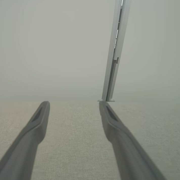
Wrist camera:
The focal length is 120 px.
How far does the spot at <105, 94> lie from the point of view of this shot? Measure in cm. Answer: Depth: 81.7 cm.
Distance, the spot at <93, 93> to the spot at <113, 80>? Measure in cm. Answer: Approximately 15.0 cm.
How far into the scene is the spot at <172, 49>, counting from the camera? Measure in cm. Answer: The camera is 75.5 cm from the spot at <172, 49>.
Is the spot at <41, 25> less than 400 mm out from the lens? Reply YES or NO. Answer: NO.
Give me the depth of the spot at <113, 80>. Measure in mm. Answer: Around 785 mm.
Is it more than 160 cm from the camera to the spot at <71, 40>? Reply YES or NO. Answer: NO.
